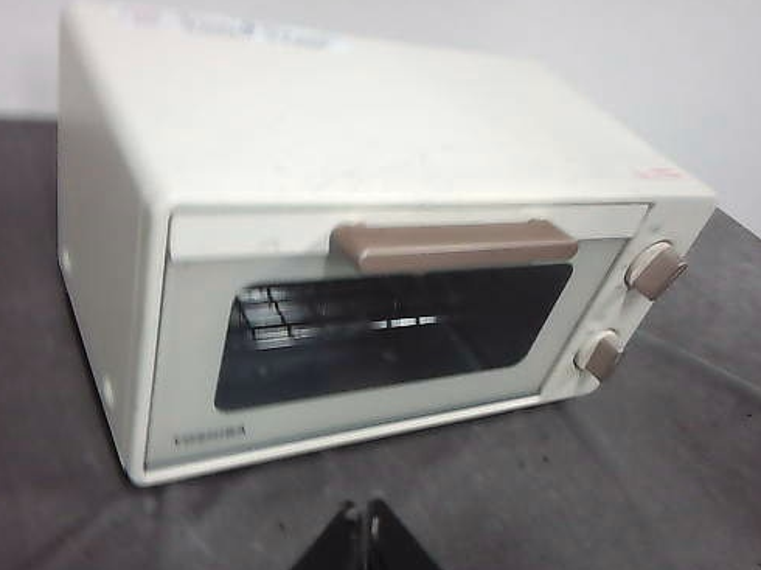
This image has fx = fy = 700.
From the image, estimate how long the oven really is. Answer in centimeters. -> 42.1 cm
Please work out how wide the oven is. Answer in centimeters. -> 27.0 cm
